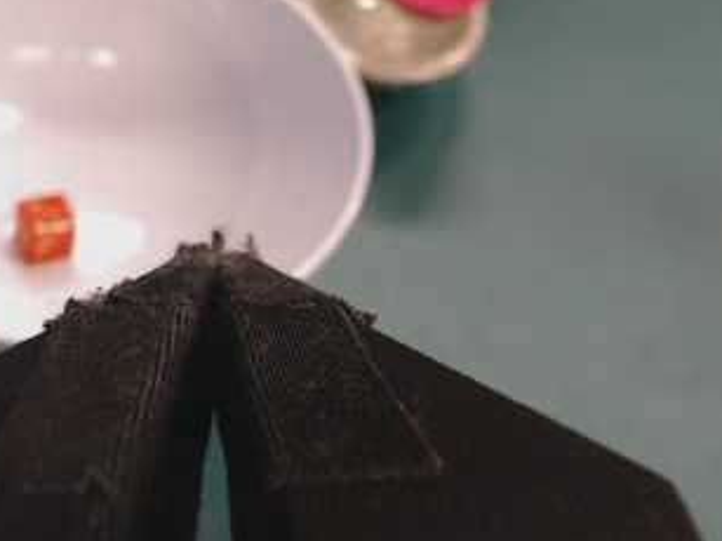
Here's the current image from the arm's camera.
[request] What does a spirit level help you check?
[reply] A spirit level helps you check whether a surface is perfectly horizontal or vertical.
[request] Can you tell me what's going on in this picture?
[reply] A pair of dark, ridged gripper jaws points toward a pale dish with a small orange cube in it, on a grey-green surface, with part of a beige container holding something bright pink at the top.
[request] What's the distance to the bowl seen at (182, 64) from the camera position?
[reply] ~35.4 centimetres
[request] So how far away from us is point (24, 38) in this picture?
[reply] ~35.0 centimetres
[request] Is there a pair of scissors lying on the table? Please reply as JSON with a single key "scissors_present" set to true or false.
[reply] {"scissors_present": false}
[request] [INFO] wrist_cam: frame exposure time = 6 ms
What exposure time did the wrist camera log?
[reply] The wrist camera logged an exposure time of 6 ms.
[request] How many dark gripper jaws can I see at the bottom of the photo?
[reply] Two jaws
